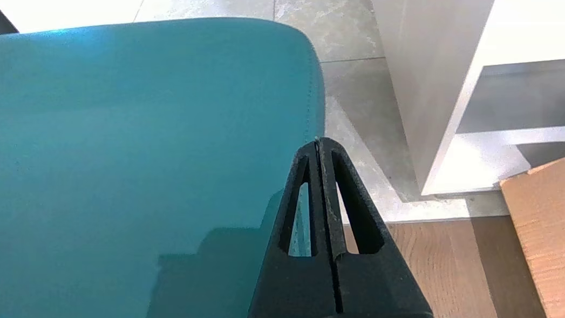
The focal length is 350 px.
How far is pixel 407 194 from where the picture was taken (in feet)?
2.753

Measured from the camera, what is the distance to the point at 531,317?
63.9 centimetres

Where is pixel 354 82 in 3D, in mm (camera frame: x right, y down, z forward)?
(228, -239, 1093)

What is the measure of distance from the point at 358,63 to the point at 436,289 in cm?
73.7

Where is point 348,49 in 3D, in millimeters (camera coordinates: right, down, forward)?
(227, -374, 1194)

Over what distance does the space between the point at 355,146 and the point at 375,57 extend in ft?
1.244

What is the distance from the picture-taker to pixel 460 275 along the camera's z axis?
2.317ft

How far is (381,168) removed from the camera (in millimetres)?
893

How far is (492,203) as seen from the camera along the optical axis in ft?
2.559

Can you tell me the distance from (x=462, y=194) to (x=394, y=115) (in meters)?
0.294

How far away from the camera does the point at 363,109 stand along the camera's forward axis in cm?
102.1

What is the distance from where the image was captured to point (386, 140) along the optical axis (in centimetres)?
94.1

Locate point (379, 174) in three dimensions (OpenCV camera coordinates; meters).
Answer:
(0.247, 0.039, 0.883)

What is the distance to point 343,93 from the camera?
107.6cm

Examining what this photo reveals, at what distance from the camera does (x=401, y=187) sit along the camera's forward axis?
851mm
